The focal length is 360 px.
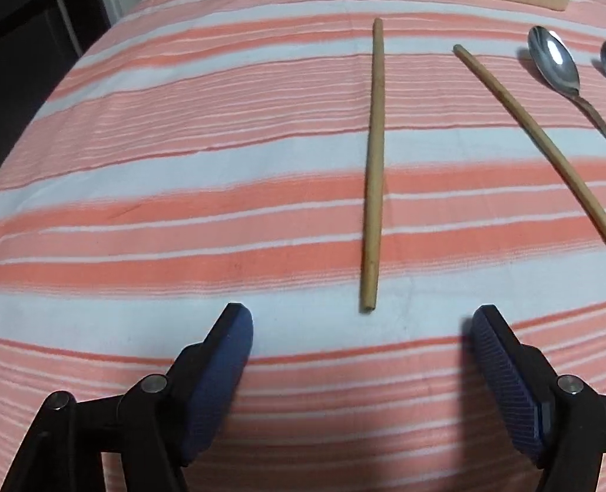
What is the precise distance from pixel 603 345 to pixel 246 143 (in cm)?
18.5

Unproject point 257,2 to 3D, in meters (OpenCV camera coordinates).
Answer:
(-0.053, -0.233, 0.295)

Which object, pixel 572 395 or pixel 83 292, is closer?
pixel 572 395

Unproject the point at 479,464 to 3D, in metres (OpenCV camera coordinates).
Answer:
(0.051, 0.069, 0.088)

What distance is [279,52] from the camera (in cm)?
23.0

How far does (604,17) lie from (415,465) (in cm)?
50.4

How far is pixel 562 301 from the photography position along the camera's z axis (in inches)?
4.38

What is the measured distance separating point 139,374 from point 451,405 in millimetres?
108

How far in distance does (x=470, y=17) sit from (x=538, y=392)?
309 millimetres

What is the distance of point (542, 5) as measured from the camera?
0.883ft

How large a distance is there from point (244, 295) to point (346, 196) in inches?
2.33

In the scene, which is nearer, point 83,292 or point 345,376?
point 345,376

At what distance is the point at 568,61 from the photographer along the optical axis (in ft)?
0.58

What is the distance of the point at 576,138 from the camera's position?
0.511ft

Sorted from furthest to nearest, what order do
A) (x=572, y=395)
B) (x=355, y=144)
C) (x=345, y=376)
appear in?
(x=355, y=144)
(x=345, y=376)
(x=572, y=395)

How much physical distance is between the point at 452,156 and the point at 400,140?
0.03m

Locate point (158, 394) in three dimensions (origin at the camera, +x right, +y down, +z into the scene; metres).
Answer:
(-0.034, 0.034, 0.075)

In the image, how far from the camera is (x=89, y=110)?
0.23 meters

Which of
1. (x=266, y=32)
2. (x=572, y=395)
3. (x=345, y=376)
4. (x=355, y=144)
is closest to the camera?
(x=572, y=395)

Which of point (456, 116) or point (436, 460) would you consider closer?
point (436, 460)

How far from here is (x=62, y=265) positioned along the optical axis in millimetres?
151

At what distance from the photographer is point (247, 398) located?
11.2 centimetres

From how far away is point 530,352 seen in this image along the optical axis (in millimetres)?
77
